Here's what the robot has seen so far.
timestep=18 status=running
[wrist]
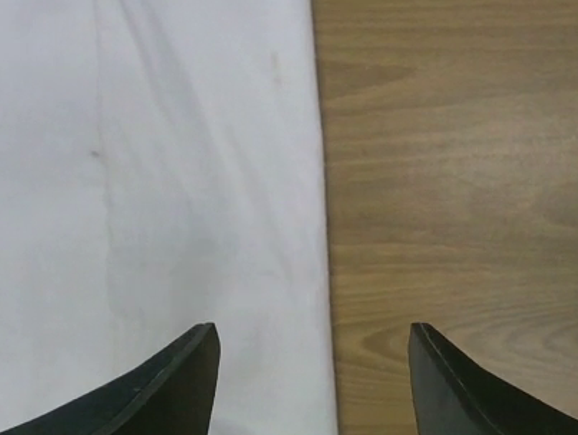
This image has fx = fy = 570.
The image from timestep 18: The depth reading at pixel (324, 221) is 28 cm.
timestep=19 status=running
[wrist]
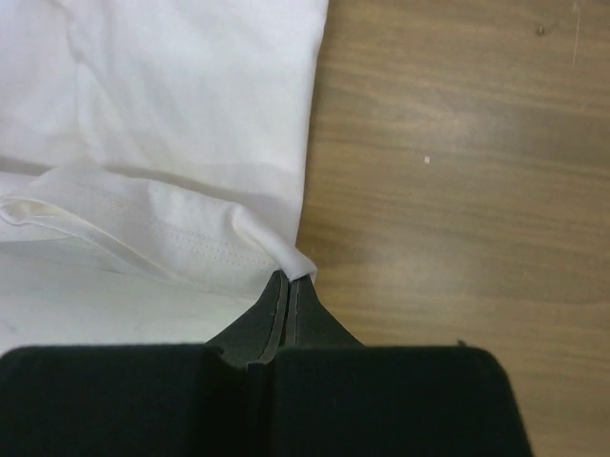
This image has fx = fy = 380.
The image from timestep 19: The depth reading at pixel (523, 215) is 19 cm.
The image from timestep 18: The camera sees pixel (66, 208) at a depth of 29 cm.
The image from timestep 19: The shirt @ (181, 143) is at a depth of 18 cm.
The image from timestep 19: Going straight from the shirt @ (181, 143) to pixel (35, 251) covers 9 cm.
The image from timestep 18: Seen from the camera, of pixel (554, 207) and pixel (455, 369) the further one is pixel (554, 207).
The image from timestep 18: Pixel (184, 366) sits 12 cm from the camera.
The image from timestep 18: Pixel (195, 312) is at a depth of 28 cm.
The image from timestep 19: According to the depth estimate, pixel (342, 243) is 19 cm from the camera.
